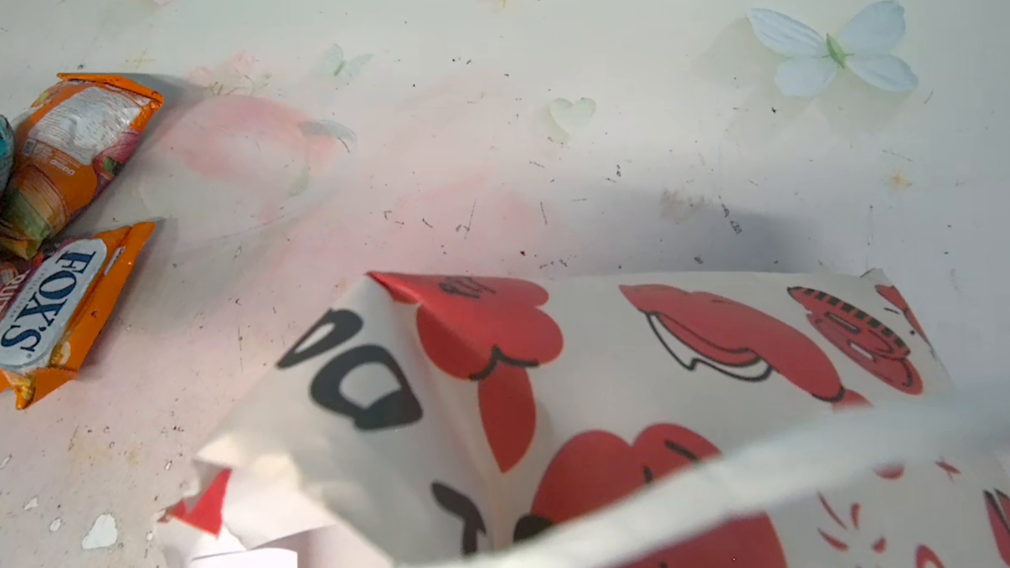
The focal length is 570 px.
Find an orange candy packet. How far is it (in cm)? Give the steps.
Position in the image: (79, 131)
Opposite edges: (20, 124), (105, 186)
Apparent size = sqrt((105 - 20)**2 + (186 - 124)**2) = 105 px
Physical size ~ 7.5 cm
Distance from the camera = focal length * physical size / apparent size = 570 * 7.5 / 105 = 40.7 cm
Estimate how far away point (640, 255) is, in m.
0.352
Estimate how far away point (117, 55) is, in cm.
51.4
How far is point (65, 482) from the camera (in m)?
0.341
